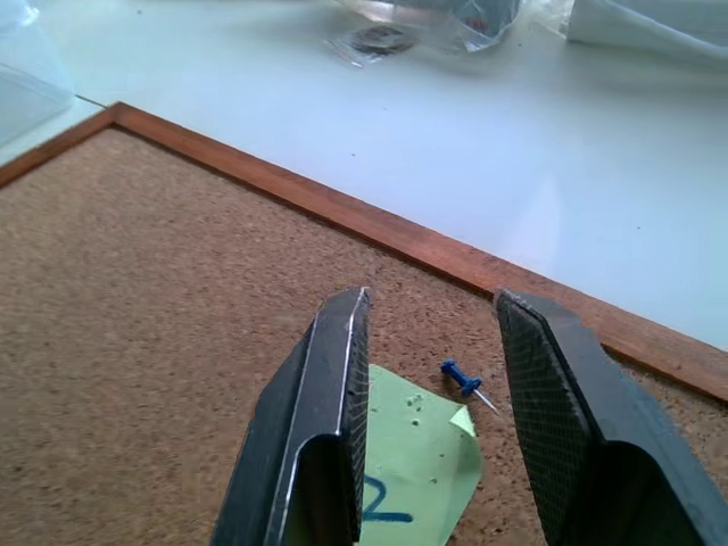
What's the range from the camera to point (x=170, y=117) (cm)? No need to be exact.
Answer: 28 centimetres.
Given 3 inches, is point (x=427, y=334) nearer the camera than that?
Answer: No.
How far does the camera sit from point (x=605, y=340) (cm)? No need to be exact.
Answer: 15 centimetres.
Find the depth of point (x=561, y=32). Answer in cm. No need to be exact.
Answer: 32 centimetres.
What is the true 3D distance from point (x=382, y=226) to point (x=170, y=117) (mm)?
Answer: 172 millimetres.
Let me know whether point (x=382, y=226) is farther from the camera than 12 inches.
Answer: No.
